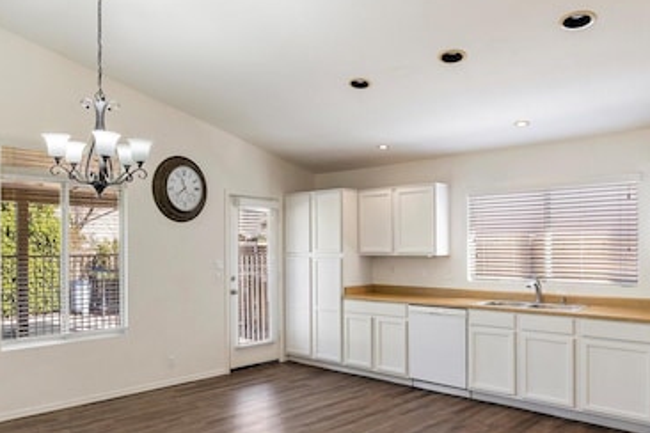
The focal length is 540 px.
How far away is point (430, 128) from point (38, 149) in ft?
11.6

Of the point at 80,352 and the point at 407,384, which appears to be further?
the point at 407,384

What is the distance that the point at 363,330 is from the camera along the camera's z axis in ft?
19.5

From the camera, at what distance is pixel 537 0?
328 centimetres

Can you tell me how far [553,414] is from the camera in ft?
15.6

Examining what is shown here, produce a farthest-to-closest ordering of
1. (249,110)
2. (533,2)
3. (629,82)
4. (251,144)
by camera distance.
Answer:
(251,144), (249,110), (629,82), (533,2)

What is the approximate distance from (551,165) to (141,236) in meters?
4.00

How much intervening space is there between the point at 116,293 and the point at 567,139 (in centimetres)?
448

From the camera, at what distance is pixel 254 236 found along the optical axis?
639 centimetres

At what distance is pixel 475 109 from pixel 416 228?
1636mm

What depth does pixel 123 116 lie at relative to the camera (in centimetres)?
493

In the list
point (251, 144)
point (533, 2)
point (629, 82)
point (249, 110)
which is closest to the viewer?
point (533, 2)

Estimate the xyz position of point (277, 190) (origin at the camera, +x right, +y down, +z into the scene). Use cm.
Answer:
(-60, -31, 661)

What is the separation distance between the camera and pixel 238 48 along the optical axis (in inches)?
161

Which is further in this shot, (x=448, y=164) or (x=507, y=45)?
(x=448, y=164)

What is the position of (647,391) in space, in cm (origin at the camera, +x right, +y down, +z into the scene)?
(234, 130, 429)

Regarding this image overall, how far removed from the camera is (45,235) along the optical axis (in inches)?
175

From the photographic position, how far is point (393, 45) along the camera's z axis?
3.86m

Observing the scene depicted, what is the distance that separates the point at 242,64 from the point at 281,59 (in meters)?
0.36

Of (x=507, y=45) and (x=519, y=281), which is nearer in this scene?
(x=507, y=45)

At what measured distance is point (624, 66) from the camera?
3892 mm

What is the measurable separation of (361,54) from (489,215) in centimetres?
265

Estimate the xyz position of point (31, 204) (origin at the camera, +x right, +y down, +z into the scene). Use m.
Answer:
(-2.54, -0.10, 4.37)
